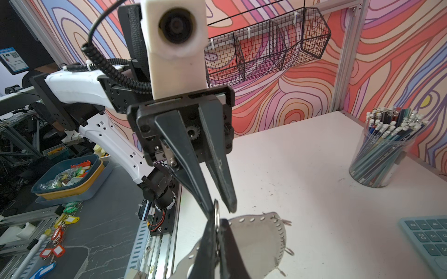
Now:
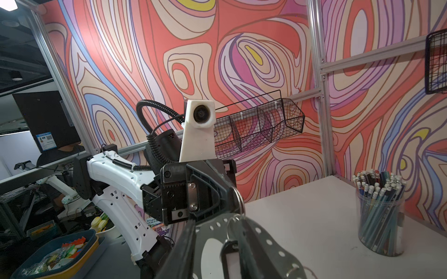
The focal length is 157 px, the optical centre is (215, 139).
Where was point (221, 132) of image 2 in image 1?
[223, 55]
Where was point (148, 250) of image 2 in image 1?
[147, 175]
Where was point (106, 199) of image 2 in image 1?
[92, 130]
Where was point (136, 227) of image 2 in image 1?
[131, 155]
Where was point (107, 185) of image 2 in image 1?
[92, 114]
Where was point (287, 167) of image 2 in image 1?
[292, 100]
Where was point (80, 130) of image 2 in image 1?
[48, 45]
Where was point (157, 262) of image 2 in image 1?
[157, 184]
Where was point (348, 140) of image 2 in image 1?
[371, 70]
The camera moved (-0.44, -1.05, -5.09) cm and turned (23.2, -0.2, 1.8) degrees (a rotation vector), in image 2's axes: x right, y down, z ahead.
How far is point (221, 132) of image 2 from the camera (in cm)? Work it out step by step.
Match in image 1: (223, 55)
Lens distortion: small, but non-square pixels can throw off triangulation
Depth ≈ 69.8 cm
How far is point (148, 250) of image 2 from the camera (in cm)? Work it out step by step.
Match in image 1: (147, 175)
Lens distortion: small, but non-square pixels can throw off triangulation
Depth ≈ 41.3 cm
